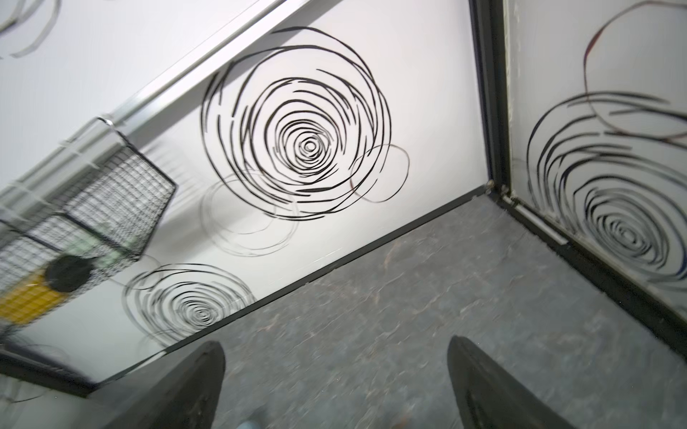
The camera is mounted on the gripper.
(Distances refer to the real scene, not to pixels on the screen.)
### What distance is there between pixel column 323, row 67 and pixel column 412, row 357?
Approx. 43.5 cm

### Which lies at a shorter distance from the camera: pixel column 108, row 398 or pixel column 308, row 131?
Pixel column 308, row 131

### What's the camera depth reading for pixel column 323, row 67?
Approx. 39.2 cm

### Which one is closer to the lens, pixel column 412, row 357 or pixel column 414, row 185, in this image?
Pixel column 412, row 357

### Farther one, pixel column 484, row 404 or pixel column 588, row 140?
Pixel column 588, row 140

